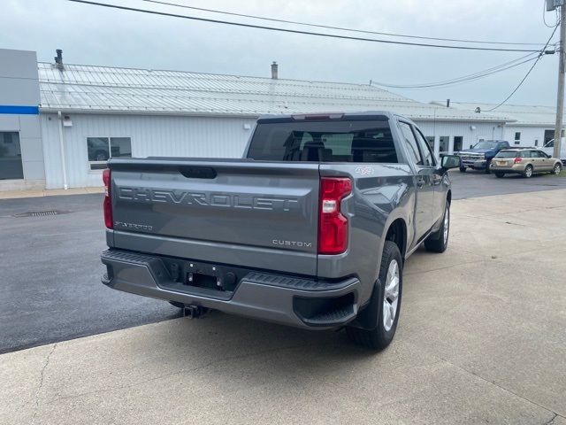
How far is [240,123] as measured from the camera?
861 inches

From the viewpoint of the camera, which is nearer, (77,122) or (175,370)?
(175,370)

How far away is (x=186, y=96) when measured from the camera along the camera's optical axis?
24.0 m

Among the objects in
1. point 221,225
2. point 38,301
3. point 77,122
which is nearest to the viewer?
point 221,225

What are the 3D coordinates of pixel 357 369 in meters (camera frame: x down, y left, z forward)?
(1.22, -0.58, 3.62)

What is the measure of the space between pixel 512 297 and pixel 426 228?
1.22 metres

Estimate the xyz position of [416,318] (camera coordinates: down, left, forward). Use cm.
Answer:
(105, -133, 462)

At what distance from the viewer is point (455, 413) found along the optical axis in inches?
119

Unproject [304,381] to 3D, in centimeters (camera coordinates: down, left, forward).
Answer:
(126, -16, 347)

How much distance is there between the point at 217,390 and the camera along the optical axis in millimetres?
3340

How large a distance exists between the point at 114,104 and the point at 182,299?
1814 centimetres

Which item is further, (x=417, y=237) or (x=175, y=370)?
(x=417, y=237)

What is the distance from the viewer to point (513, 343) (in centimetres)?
406

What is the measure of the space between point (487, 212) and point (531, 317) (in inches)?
303

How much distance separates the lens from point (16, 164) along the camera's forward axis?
17875 millimetres

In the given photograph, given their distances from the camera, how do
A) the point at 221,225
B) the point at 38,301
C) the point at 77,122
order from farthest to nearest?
1. the point at 77,122
2. the point at 38,301
3. the point at 221,225

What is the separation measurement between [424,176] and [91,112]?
53.2 ft

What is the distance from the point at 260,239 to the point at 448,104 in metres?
51.1

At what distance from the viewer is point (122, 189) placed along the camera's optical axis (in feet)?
12.3

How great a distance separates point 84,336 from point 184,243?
1.65 meters

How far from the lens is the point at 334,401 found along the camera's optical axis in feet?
10.4

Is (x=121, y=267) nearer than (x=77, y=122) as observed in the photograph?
Yes

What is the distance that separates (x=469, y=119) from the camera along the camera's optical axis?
1179 inches
